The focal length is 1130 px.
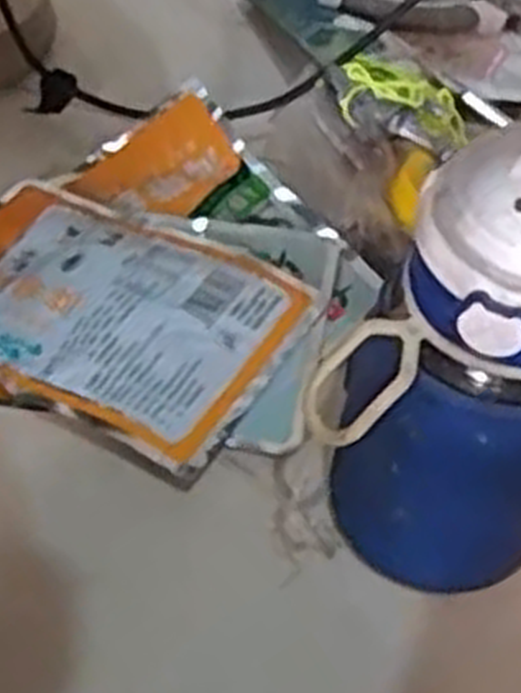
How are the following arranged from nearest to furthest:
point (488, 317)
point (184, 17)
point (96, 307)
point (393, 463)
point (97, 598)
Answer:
point (488, 317) < point (393, 463) < point (97, 598) < point (96, 307) < point (184, 17)

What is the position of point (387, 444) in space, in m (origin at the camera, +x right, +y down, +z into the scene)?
(0.044, 0.034, 0.397)

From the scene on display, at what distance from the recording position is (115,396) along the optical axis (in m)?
0.473

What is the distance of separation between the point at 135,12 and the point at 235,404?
1.091ft

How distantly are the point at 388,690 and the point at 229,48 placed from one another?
16.38 inches

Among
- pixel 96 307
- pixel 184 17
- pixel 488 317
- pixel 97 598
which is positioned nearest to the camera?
pixel 488 317

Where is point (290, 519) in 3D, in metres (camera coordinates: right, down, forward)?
(0.012, 0.073, 0.471)

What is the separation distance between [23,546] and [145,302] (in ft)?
0.400

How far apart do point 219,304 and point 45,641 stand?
0.558 feet

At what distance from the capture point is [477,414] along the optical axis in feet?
1.210

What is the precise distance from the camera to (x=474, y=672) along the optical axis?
43.9 centimetres

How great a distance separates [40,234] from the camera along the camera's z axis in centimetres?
55.4

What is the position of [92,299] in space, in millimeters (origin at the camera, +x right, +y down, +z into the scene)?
(-76, -21, 512)

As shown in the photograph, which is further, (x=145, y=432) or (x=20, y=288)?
(x=20, y=288)

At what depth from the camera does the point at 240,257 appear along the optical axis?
53.9cm

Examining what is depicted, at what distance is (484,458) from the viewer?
1.250ft

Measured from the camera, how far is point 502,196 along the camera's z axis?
0.343 m

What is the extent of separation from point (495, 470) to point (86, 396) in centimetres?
17.8

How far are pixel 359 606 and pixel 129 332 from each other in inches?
6.09

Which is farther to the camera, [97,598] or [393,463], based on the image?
[97,598]

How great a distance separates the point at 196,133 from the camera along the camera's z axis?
1.944 feet

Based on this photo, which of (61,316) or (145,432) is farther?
(61,316)

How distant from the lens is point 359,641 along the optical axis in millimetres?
443
